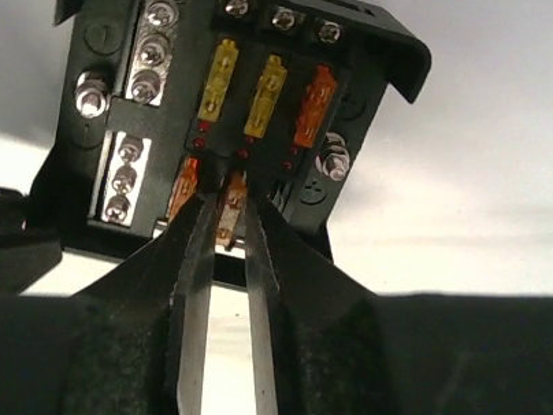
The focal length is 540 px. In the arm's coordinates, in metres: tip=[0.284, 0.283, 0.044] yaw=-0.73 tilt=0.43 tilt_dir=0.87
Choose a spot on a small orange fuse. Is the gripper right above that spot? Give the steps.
Small orange fuse: at (232, 200)
Where the gripper would land: (218, 206)
Error right in the picture ≈ 0.004 m
Error up in the picture ≈ 0.005 m
Picture right, in the arm's axes = (cos(yaw), sin(yaw)) = (cos(-0.73), sin(-0.73)) = (0.745, -0.667)
Picture up, in the arm's axes = (-sin(yaw), cos(yaw)) = (0.667, 0.745)
Move = error right × picture right + error up × picture up = 0.004 × (0.745, -0.667) + 0.005 × (0.667, 0.745) = (0.006, 0.001) m
New position = tip + move = (0.284, 0.283) + (0.006, 0.001) = (0.290, 0.284) m
Distance to move = √(0.006² + 0.001²) = 0.006 m
Lined up (within 0.02 m)? 0.006 < 0.02, so yes
